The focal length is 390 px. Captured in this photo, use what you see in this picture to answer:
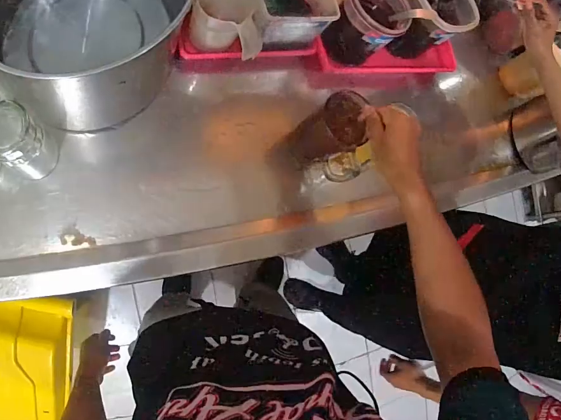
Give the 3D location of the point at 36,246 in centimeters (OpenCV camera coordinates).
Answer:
(-38.4, 6.6, 53.6)

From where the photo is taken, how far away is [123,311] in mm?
1318

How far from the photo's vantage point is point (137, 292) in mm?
1333

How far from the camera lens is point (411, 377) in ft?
2.64

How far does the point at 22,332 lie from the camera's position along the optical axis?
71.8 centimetres

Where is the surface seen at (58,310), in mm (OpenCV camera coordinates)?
(-512, 250, 795)

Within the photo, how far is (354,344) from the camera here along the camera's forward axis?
1.57 meters

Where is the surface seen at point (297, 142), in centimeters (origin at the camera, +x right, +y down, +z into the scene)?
(2.9, -11.7, 67.6)

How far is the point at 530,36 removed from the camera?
543 mm

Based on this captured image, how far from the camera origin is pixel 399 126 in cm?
50.3

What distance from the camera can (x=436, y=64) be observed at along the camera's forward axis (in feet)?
2.70

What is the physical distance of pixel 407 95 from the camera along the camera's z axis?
2.690 feet
